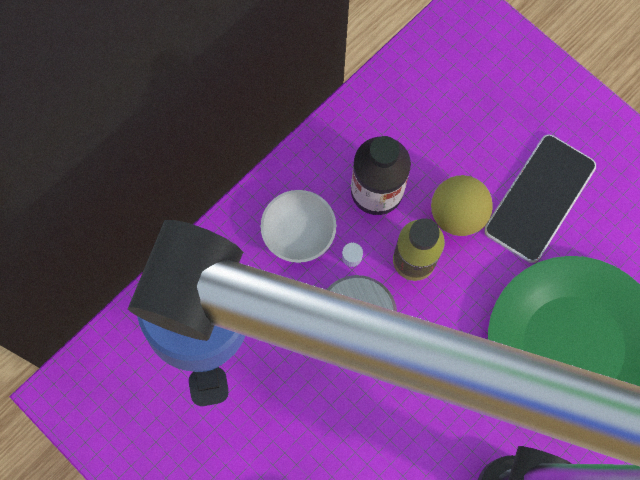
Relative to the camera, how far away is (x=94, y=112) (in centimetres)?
119.7

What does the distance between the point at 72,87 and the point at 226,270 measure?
606 millimetres

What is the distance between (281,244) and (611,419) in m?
0.65

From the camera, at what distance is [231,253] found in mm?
593

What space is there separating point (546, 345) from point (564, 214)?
15.0 cm

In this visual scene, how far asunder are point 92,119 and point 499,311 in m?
0.53

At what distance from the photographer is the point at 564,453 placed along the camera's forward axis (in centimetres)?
106.4

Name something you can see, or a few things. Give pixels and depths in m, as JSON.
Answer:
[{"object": "bowl", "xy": [298, 226], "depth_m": 1.126}, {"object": "cap", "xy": [352, 254], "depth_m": 1.101}]

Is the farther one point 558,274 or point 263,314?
point 558,274

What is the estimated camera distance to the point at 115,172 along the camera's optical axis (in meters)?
1.37

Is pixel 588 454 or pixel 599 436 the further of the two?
pixel 588 454

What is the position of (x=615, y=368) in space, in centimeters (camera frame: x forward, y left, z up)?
(108.5, -31.9, -13.9)

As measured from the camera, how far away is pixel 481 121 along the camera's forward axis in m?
1.17

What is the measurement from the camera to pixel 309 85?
173.4 centimetres

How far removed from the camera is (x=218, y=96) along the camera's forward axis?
1456 millimetres

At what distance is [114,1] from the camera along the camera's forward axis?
3.445ft

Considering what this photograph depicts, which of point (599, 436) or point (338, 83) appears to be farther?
point (338, 83)

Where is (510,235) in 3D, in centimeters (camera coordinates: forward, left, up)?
(112.0, -21.2, 0.5)
